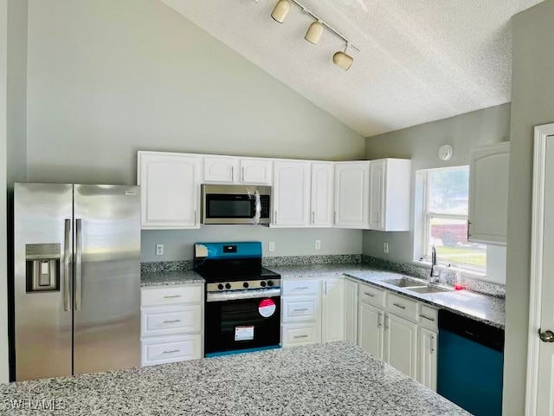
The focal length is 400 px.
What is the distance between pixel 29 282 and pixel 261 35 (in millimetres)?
2842

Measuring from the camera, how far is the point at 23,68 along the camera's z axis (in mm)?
3490

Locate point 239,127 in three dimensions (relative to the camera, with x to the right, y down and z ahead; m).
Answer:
(-0.40, -0.86, 4.31)

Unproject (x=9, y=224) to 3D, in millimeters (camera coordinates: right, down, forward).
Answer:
(-2096, 132, 3158)

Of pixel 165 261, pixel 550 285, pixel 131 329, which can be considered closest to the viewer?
pixel 550 285

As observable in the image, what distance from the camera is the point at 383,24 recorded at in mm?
2893

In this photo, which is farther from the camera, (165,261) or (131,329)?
(165,261)

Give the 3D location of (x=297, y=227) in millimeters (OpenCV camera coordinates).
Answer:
(220, 210, 4344)

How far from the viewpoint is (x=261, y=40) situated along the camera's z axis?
382cm

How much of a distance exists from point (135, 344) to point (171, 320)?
0.37m

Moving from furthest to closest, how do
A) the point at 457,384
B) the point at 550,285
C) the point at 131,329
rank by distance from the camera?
the point at 131,329 > the point at 457,384 > the point at 550,285

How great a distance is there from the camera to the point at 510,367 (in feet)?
7.53

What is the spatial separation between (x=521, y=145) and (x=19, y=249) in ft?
11.1

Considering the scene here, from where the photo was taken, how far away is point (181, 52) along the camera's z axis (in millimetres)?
4055

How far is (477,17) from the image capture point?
242cm

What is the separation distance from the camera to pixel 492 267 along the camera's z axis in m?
3.20

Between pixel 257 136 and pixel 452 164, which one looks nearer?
pixel 452 164

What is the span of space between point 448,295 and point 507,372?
941mm

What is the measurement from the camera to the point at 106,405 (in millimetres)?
1301

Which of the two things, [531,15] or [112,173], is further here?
[112,173]

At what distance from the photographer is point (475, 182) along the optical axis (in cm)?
289

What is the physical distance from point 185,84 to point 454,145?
2659 mm

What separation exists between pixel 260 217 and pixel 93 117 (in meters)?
1.84
